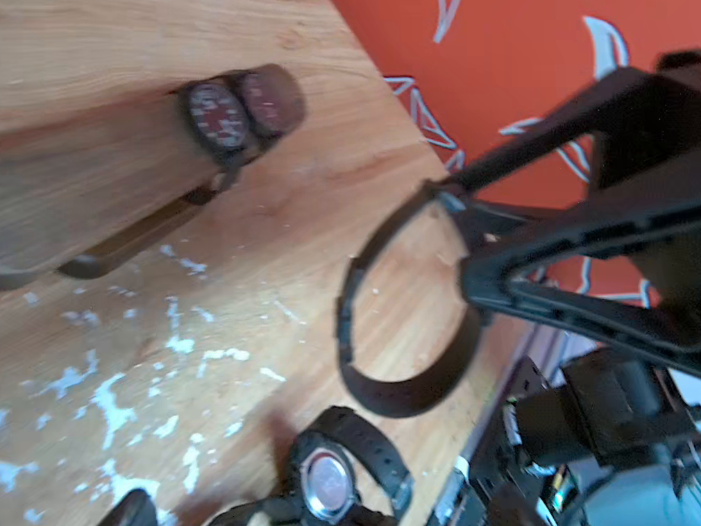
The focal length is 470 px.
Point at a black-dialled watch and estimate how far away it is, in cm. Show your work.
Location: (341, 434)
Edge pixels: (307, 523), (390, 443)
Size in pixels = √((390 − 307)² + (523 − 443)²) = 115 px
True size ≈ 6.8 cm
Depth = focal length × true size ÷ size in pixels = 470 × 6.8 ÷ 115 = 27.8 cm
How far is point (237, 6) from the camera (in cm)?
52.3
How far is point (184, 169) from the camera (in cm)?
25.3
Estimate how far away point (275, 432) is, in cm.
30.1
